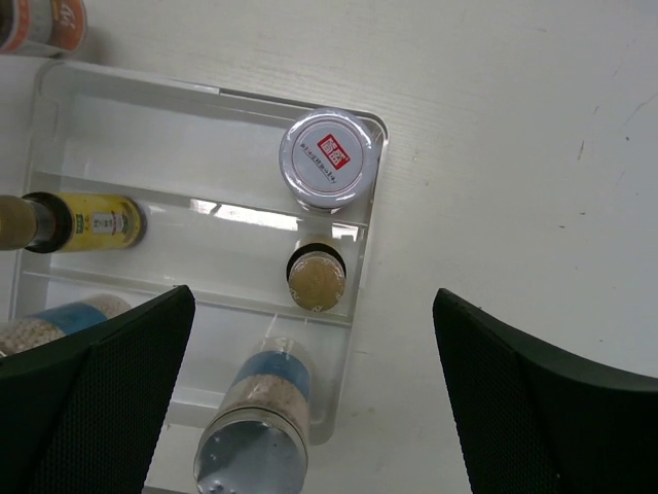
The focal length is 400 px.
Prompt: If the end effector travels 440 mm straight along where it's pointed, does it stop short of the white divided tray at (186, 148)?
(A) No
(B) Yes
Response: (A) No

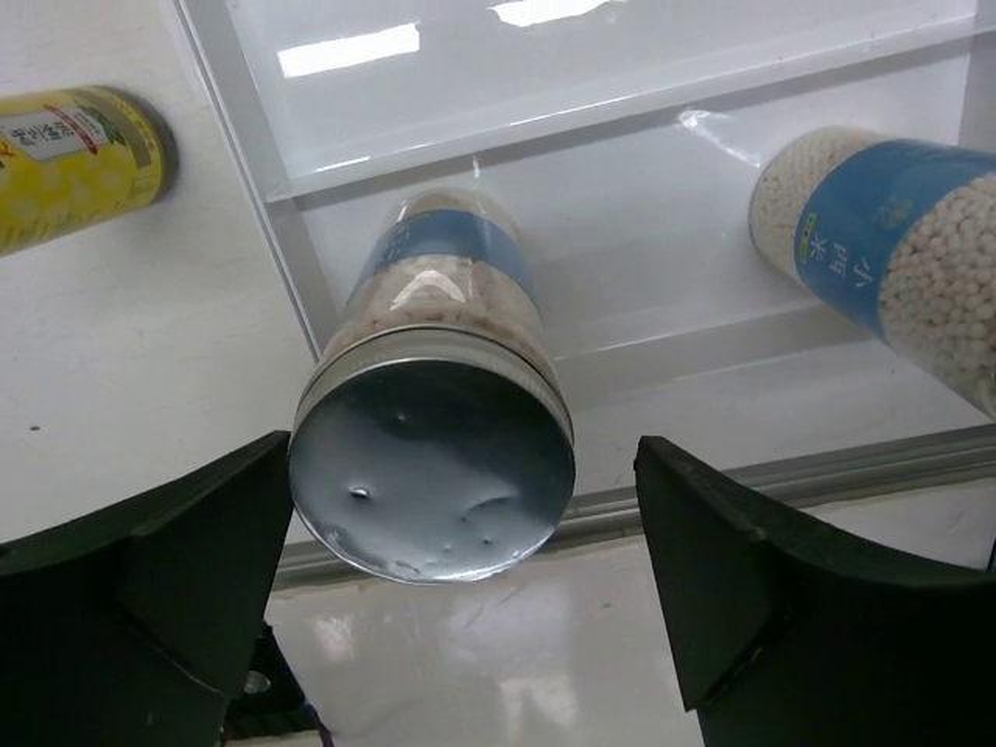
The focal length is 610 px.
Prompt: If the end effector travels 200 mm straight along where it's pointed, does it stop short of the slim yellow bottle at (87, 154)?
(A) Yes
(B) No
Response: (B) No

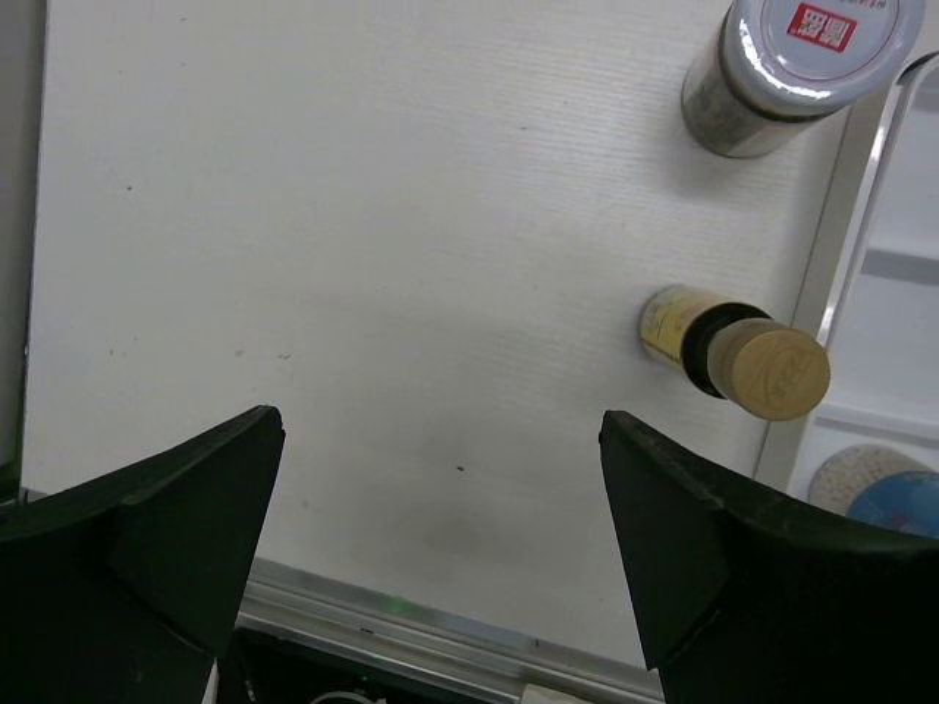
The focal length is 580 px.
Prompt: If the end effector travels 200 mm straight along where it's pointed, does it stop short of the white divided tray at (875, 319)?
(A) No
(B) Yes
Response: (A) No

